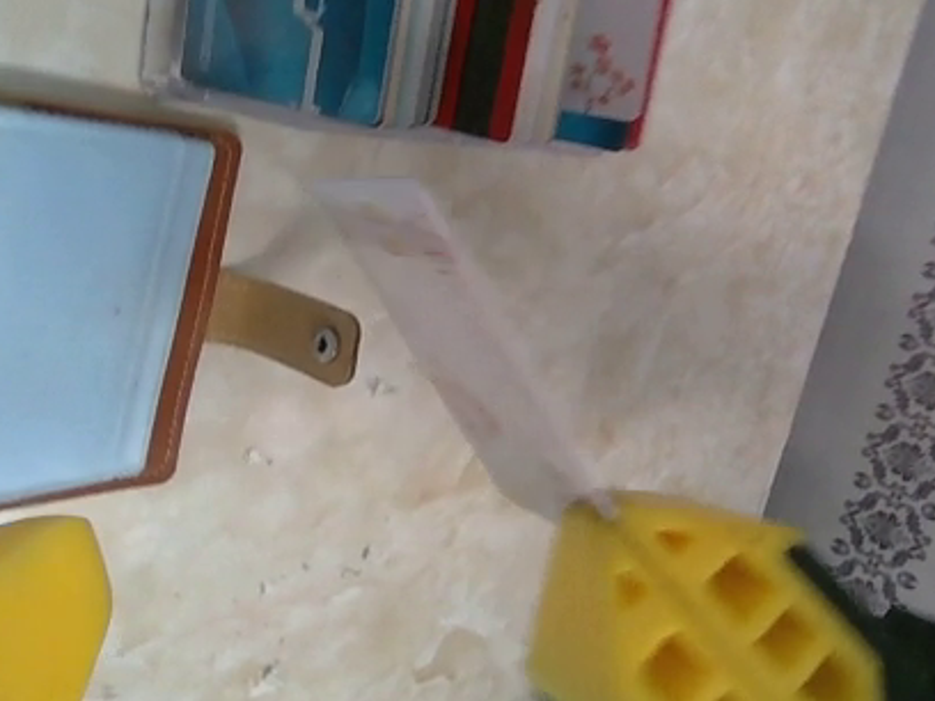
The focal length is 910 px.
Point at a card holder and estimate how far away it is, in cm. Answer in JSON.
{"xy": [28, 289], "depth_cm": 21.1}
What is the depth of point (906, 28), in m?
0.627
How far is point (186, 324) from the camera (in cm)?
24.9
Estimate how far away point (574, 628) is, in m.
0.162
